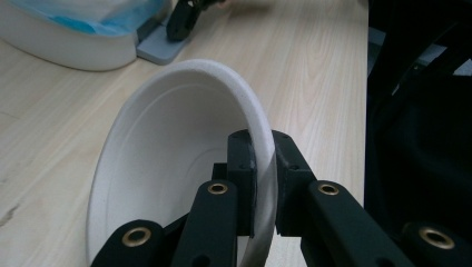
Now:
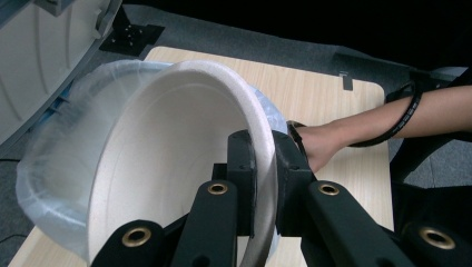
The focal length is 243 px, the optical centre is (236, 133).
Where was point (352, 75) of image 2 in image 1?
hidden
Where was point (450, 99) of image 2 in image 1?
out of view
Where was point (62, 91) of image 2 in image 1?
out of view
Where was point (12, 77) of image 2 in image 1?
out of view
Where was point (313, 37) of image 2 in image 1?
out of view
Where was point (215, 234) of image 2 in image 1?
on the gripper
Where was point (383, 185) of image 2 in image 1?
[358, 45]
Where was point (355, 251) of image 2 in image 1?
on the gripper
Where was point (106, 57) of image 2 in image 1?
out of view
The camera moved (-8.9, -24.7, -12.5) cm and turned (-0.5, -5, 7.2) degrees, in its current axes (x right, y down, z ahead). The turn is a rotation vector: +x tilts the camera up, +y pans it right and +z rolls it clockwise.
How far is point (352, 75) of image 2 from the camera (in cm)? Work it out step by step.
In image 1: hidden, so can't triangulate
Depth by eye ≈ 142.0 cm
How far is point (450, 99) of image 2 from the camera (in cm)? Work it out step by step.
In image 1: out of view, so can't triangulate
Depth by eye ≈ 36.5 cm
